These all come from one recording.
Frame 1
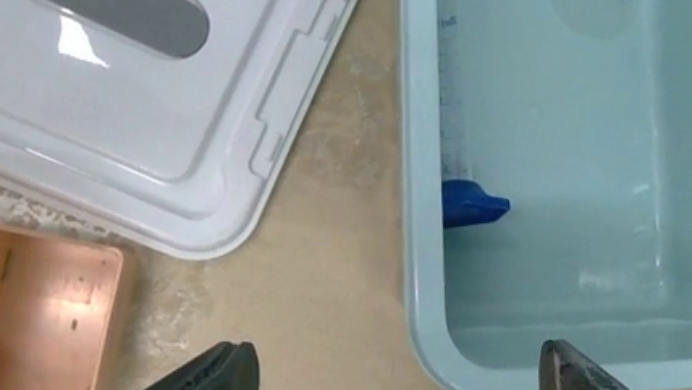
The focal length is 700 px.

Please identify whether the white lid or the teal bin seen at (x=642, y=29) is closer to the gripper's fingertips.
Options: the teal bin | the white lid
the white lid
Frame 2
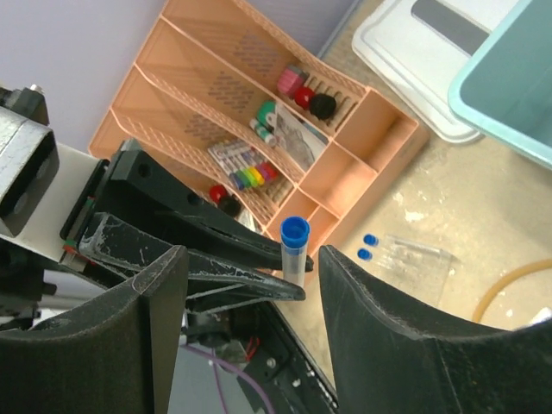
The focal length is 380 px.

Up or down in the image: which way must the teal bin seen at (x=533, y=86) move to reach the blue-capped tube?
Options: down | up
down
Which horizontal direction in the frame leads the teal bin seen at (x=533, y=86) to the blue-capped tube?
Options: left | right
left
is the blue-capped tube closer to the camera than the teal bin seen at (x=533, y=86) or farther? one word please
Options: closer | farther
closer
